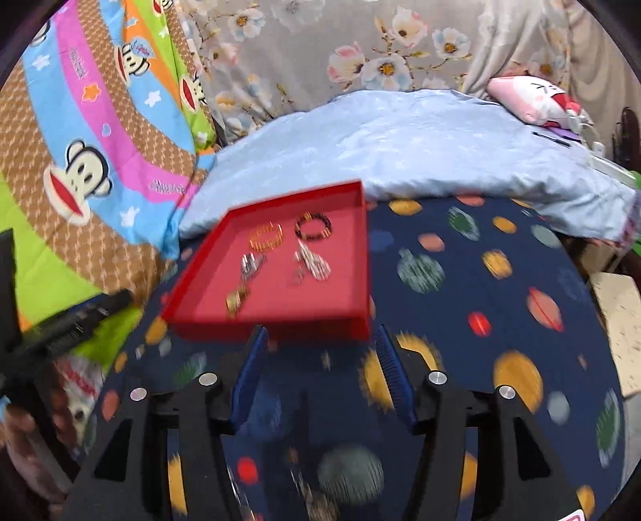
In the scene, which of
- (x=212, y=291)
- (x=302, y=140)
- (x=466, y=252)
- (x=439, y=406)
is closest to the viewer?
(x=439, y=406)

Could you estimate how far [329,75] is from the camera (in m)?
0.824

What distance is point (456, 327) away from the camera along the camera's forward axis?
0.664 feet

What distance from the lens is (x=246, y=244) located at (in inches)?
15.81

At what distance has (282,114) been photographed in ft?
3.254

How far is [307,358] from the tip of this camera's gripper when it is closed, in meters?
0.106

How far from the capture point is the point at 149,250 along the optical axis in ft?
1.322

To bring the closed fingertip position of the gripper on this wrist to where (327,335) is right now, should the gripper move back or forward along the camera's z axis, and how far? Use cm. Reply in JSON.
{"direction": "forward", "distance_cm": 8.9}

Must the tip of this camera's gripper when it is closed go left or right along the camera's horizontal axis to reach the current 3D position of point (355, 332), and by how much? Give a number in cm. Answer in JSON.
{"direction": "right", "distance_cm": 2.8}

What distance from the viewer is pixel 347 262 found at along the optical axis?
0.999 feet

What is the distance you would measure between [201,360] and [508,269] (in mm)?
368

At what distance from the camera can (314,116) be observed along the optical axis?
2.897ft

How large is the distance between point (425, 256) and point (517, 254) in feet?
0.411

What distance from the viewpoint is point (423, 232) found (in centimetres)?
30.6

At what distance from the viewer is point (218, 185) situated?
1.809ft

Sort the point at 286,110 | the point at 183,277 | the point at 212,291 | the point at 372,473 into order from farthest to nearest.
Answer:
the point at 286,110 > the point at 212,291 > the point at 183,277 > the point at 372,473

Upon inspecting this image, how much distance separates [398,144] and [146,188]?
0.626m

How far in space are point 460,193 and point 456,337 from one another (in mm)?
253

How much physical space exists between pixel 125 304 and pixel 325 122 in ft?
2.865

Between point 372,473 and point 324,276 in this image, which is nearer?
point 372,473

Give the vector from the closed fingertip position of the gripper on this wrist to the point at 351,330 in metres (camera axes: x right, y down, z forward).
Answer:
(0.025, 0.015, 0.078)

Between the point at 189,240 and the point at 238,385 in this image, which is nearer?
the point at 238,385

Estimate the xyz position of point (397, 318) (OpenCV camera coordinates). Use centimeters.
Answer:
(7.2, 4.7, 22.8)

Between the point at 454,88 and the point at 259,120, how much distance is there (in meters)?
0.926

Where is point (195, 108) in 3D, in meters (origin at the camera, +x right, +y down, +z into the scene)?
(-0.512, -0.651, 0.752)

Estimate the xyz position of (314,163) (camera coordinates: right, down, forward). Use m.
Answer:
(-0.015, -0.225, 0.492)

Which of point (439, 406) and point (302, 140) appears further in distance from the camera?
point (302, 140)
